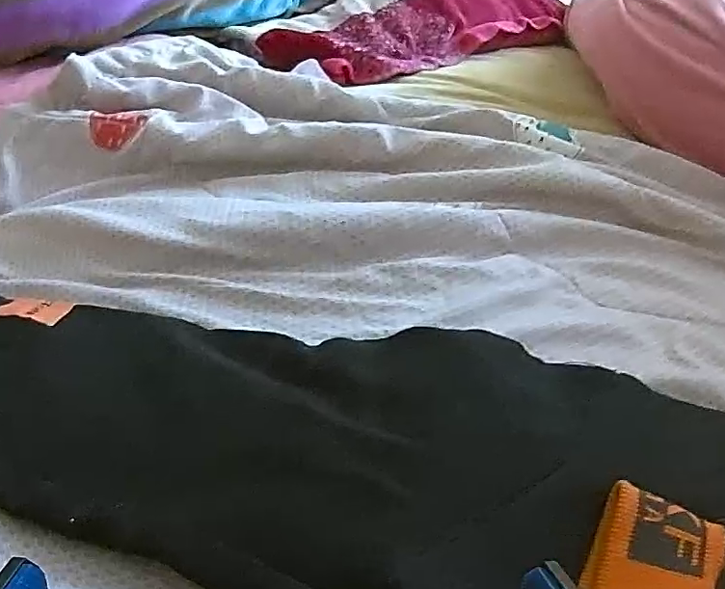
**Question:** Please report the distance between the lens and the point at (675, 249).
**Answer:** Depth: 0.360 metres.

**Question:** Given the point at (699, 306) and the point at (480, 578), return the one farther from the camera.
**Answer:** The point at (699, 306), by depth.

**Question:** How much larger is the depth of the point at (465, 83) than that of the point at (192, 205)?
**Answer:** The gap is 0.290 metres.

